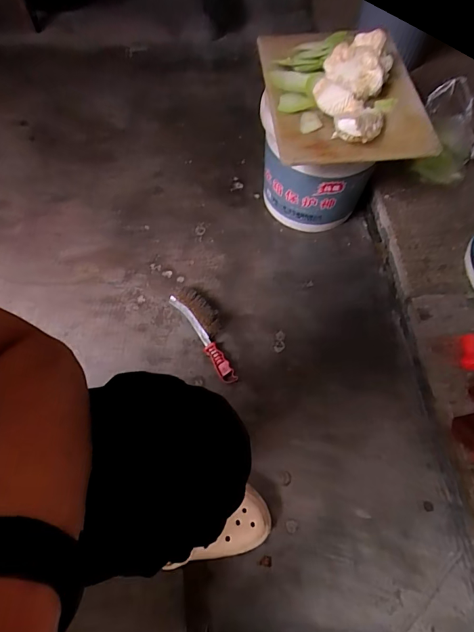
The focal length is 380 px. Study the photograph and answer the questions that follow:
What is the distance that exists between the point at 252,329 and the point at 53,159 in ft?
2.413

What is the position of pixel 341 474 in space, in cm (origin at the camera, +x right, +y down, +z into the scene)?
(18.5, 28.0, 66.8)

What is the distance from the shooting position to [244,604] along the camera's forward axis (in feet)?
1.900

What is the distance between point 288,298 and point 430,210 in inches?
14.79

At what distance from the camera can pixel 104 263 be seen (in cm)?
85.1

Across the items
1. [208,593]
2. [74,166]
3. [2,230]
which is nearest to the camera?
[208,593]

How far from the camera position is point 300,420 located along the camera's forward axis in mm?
712

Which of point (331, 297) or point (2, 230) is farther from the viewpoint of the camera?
point (2, 230)

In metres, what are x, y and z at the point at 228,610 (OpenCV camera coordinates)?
(-0.013, 0.450, 0.575)

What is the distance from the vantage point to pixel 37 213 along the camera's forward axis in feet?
3.027

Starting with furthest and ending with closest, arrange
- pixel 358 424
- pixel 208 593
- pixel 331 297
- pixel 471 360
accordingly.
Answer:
pixel 331 297 > pixel 358 424 > pixel 471 360 > pixel 208 593

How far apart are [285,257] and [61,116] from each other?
924mm

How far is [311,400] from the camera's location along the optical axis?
2.387ft

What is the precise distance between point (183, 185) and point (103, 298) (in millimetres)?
367

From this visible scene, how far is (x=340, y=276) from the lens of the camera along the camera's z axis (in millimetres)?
848

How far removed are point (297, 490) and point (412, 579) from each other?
0.707 ft

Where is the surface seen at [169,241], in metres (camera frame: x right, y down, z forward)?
(-0.159, -0.175, 0.892)

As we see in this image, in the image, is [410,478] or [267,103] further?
[267,103]

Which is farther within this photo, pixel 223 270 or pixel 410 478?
pixel 223 270

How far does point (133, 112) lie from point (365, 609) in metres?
1.243

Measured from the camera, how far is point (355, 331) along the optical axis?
0.785 m

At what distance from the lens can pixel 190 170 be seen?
0.989 meters

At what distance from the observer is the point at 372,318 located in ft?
2.612
